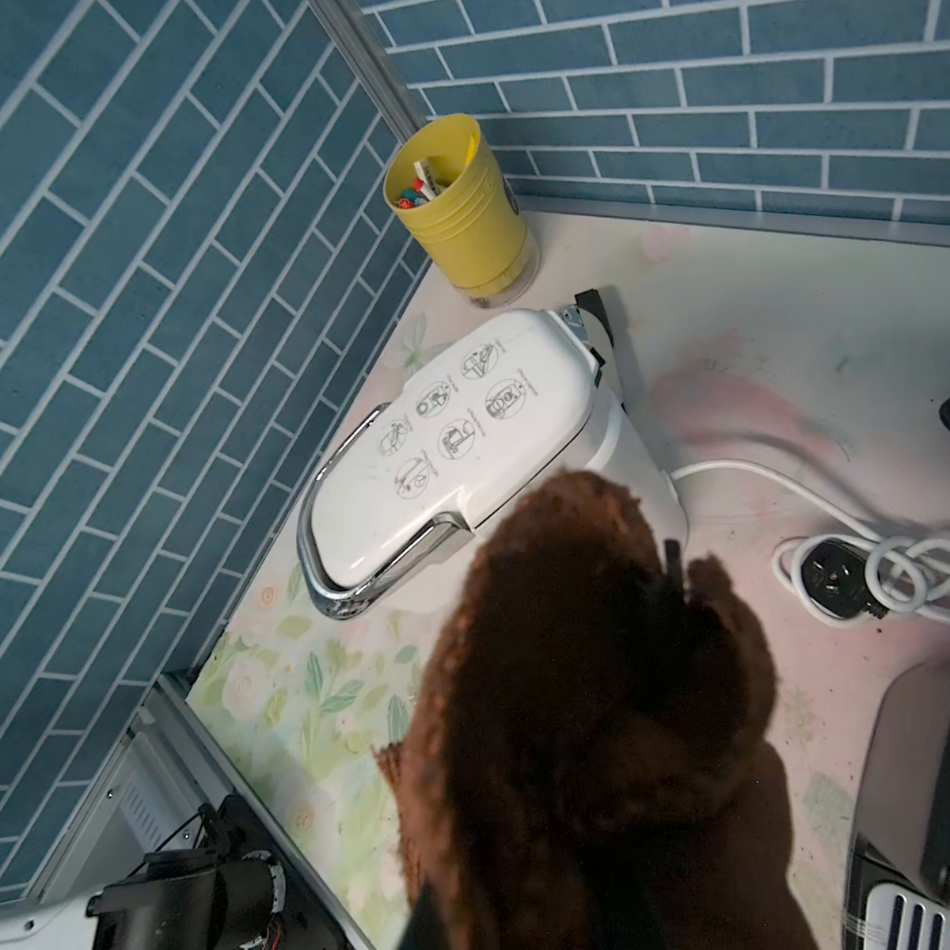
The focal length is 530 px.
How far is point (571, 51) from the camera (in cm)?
51.6
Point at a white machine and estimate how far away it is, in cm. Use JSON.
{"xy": [508, 413], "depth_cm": 27.9}
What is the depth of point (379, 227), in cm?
72.5
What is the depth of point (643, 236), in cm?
60.0
